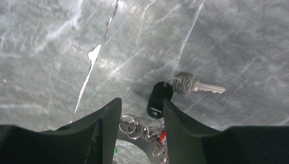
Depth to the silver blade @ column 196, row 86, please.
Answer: ~6.2 in.
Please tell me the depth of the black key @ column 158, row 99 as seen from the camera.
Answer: ~6.5 in.
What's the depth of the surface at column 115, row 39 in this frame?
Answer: ~6.0 in.
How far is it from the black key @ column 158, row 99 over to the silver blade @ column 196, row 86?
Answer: ~1.7 in.
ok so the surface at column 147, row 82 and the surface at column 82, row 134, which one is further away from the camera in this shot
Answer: The surface at column 147, row 82.
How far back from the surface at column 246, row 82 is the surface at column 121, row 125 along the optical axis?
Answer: ~1.7 in.
